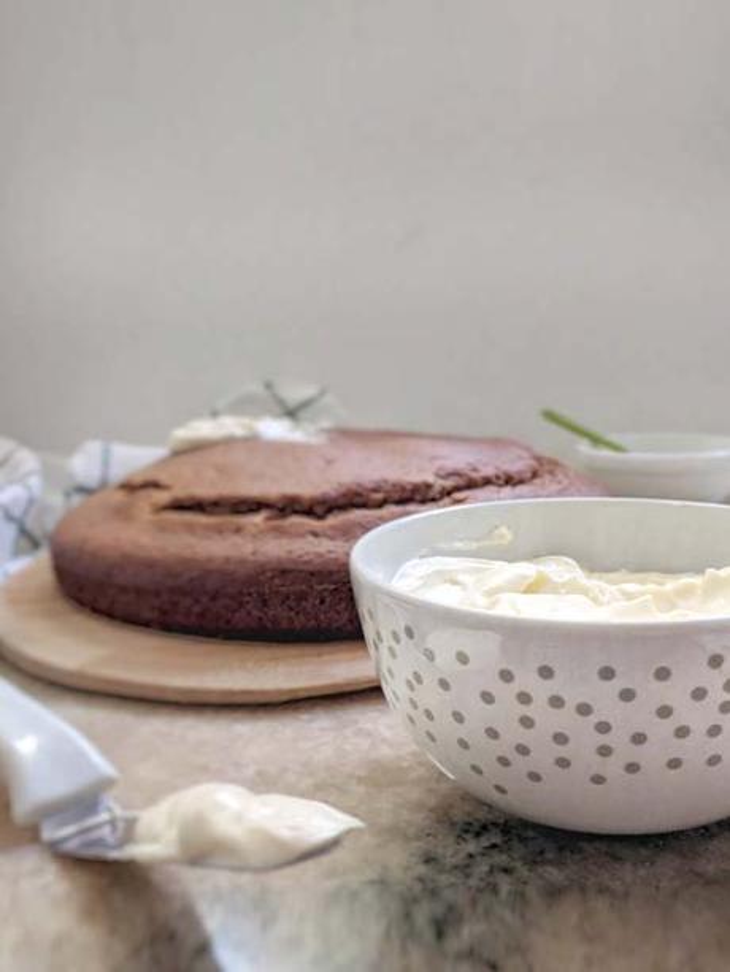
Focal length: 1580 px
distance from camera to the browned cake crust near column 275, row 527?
Roughly 0.628 meters.
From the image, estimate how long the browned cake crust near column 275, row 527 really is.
Roughly 0.220 meters.
